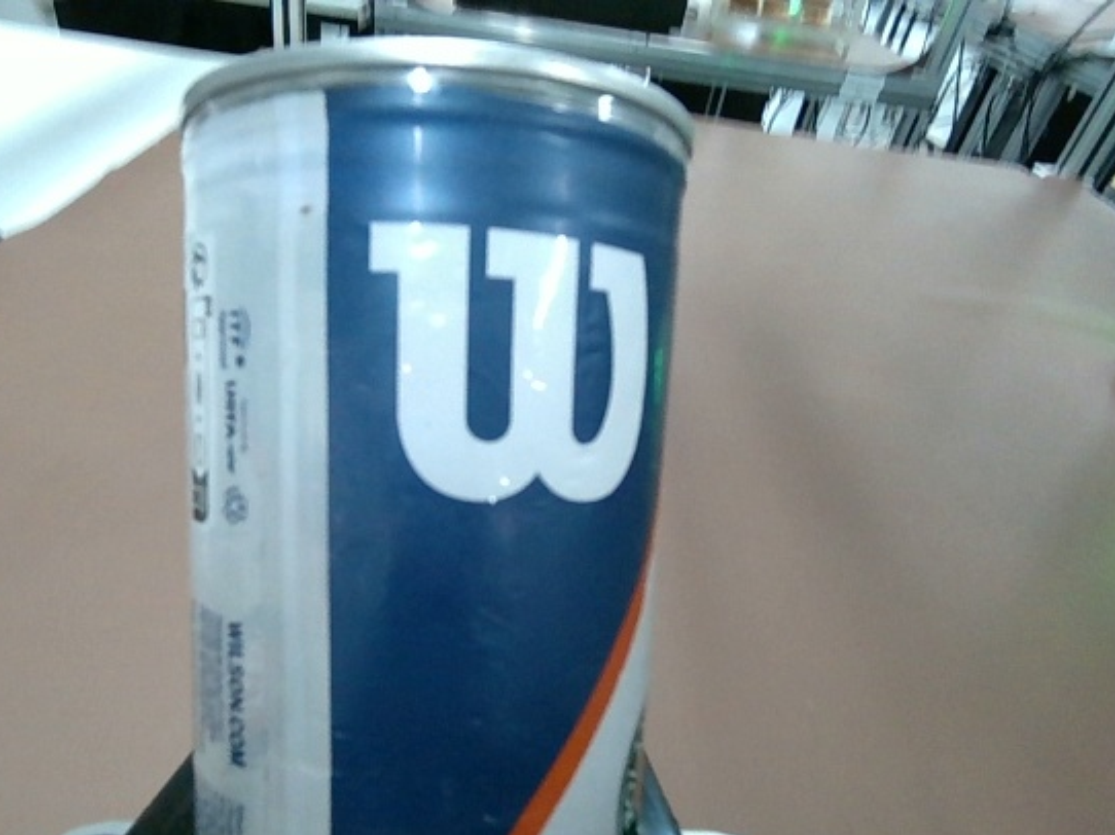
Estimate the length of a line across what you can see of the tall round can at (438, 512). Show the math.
Real size ≈ 5.8 cm
Endpoints: (192, 512), (653, 512)
Size in the image = 653 - 192 = 461 px
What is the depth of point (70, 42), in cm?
116.0
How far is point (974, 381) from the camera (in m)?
0.65
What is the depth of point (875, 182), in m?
1.04
